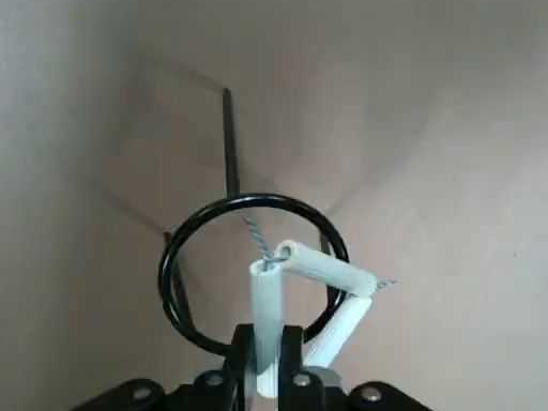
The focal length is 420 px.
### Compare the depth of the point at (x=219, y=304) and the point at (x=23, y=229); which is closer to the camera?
point at (x=23, y=229)

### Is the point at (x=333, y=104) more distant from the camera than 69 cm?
no

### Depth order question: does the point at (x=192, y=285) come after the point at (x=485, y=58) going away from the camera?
yes

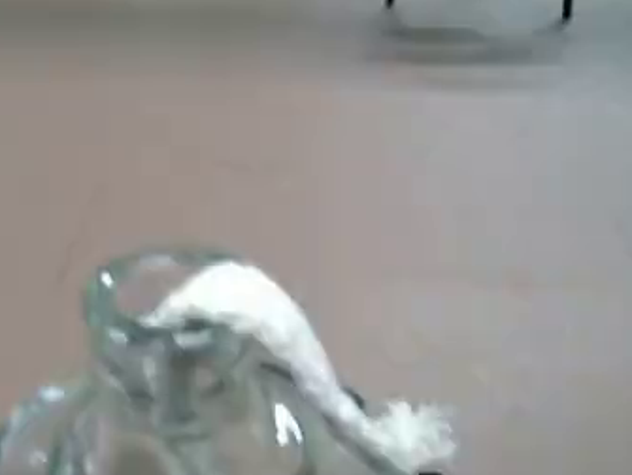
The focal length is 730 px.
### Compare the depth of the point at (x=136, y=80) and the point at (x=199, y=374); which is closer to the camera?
point at (x=199, y=374)

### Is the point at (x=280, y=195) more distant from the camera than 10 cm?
yes

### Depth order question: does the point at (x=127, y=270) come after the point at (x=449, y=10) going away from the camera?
no

